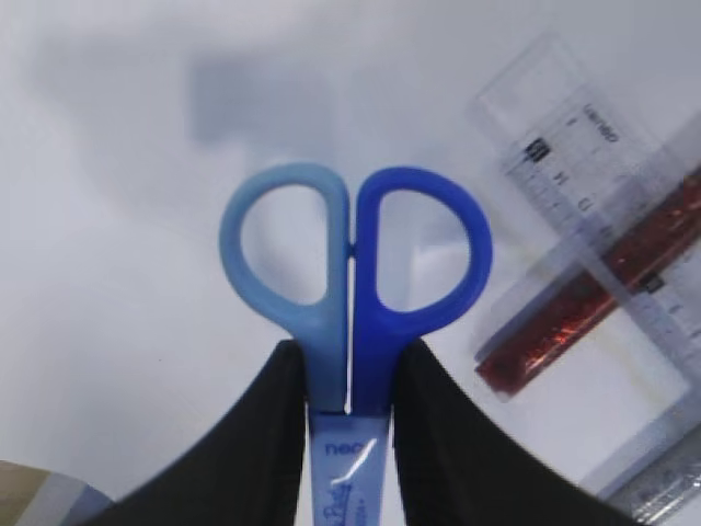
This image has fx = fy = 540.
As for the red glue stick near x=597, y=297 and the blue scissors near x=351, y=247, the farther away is the red glue stick.
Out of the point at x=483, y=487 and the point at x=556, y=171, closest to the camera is the point at x=483, y=487.
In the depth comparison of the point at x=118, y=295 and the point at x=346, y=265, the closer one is the point at x=346, y=265.
